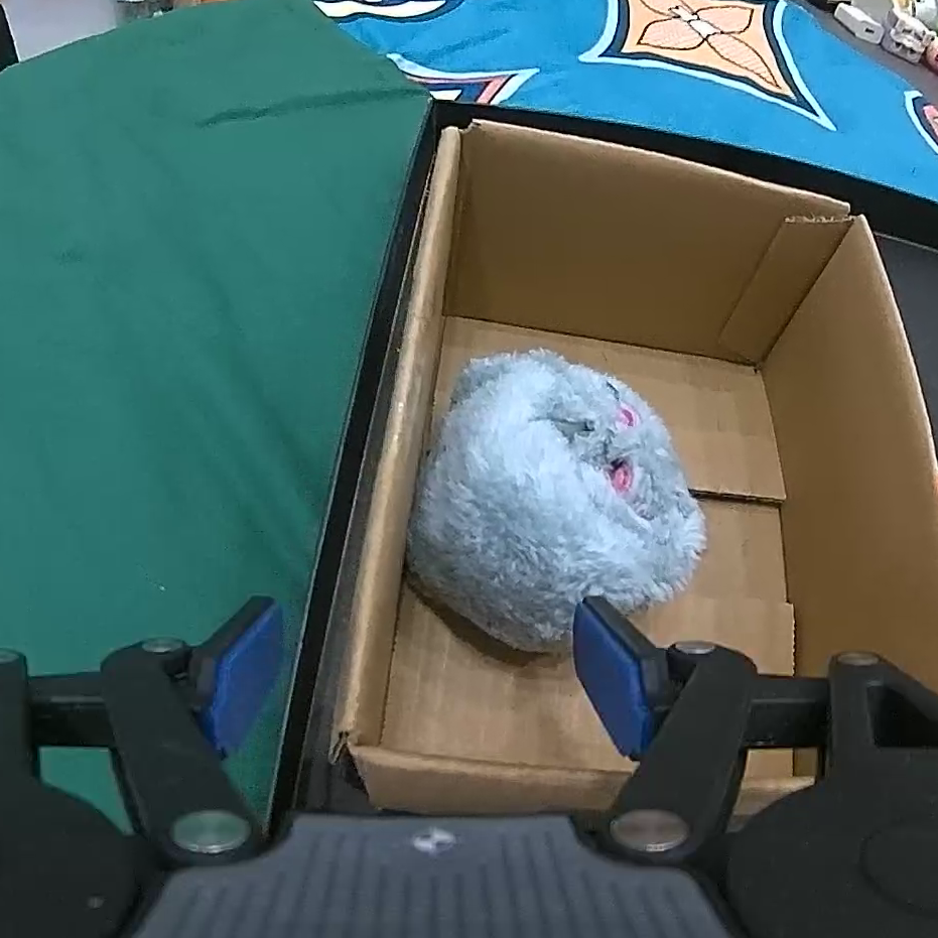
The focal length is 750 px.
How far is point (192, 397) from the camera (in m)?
0.281
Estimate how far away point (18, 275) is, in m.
0.312
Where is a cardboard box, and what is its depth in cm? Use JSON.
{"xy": [738, 299], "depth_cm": 25.9}
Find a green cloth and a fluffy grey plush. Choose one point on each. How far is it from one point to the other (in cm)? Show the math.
Green cloth: at (15, 373), depth ≈ 28.4 cm
Fluffy grey plush: at (552, 495), depth ≈ 17.7 cm
Offset across the image ≈ 20.9 cm
Depth offset = 28.4 − 17.7 = 10.7 cm
Total distance = √(offset across the image² + depth offset²) = √(20.9² + 10.7²) = 23.5 cm
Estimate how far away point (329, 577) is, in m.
0.218
